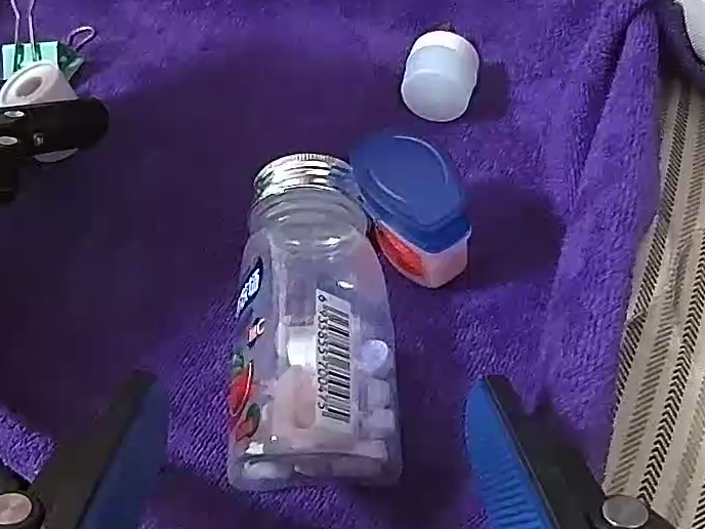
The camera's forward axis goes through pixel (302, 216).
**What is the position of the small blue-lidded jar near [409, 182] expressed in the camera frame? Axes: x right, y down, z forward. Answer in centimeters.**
(2.2, -1.0, 14.6)

